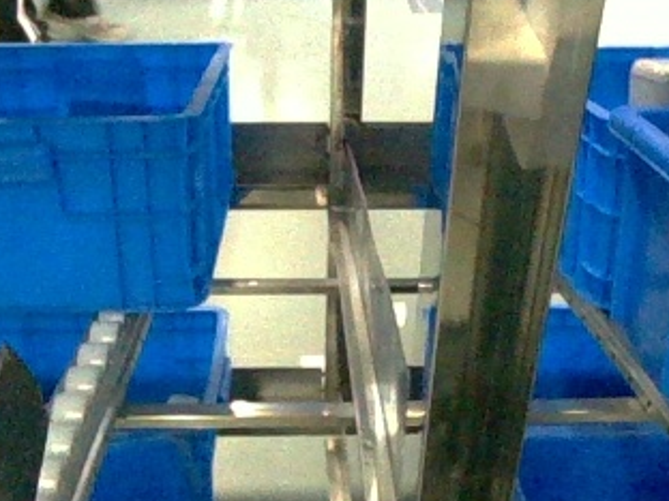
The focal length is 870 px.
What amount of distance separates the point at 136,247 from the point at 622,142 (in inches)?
14.95

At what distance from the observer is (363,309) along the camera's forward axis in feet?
2.479

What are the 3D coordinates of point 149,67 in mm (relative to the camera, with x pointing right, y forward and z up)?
(-220, 1019, 218)

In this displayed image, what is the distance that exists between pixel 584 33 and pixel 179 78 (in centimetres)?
83.3

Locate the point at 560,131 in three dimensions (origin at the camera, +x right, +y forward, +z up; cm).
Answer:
(6.7, 25.9, 3.6)

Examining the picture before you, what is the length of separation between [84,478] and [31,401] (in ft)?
1.628

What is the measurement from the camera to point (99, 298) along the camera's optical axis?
2.292ft

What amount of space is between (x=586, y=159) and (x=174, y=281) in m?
0.349

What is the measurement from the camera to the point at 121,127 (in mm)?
643

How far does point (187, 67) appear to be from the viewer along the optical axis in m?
1.017

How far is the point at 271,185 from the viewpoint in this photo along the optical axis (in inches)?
42.49

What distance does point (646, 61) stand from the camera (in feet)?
3.346

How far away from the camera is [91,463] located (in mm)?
574

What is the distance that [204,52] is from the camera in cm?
101.3

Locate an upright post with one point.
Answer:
[509,208]
